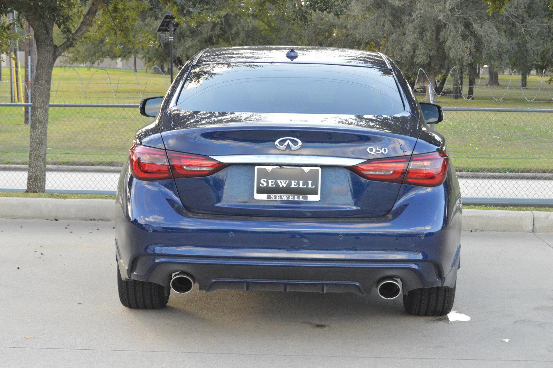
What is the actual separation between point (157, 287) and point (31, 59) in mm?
23414

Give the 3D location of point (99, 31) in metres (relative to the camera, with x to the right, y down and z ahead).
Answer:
(-2.42, -2.08, 9.28)

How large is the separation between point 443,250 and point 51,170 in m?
10.00

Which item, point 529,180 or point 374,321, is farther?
point 529,180

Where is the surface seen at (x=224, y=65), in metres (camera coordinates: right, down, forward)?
(-0.36, -0.82, 4.71)

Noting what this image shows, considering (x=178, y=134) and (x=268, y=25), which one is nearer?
(x=178, y=134)

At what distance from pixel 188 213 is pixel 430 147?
4.55 ft

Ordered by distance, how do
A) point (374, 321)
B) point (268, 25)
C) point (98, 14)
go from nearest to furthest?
point (374, 321) → point (98, 14) → point (268, 25)

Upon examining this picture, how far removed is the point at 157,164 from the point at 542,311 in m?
2.89

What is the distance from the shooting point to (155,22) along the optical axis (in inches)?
1590

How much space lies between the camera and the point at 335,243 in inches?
142

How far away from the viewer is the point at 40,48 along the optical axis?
349 inches

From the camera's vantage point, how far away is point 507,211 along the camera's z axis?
740 cm

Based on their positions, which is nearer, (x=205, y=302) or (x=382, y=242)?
(x=382, y=242)

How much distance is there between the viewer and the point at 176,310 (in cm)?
465

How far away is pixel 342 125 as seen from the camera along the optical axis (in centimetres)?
375

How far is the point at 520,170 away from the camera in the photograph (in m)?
11.9

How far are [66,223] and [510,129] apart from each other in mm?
6511

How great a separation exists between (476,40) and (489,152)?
3150cm

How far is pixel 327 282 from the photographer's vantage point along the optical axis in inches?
146

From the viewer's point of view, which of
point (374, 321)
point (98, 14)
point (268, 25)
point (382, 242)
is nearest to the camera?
point (382, 242)

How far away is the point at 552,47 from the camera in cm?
4159

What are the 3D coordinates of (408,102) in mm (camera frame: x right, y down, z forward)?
(843, -518, 4340)
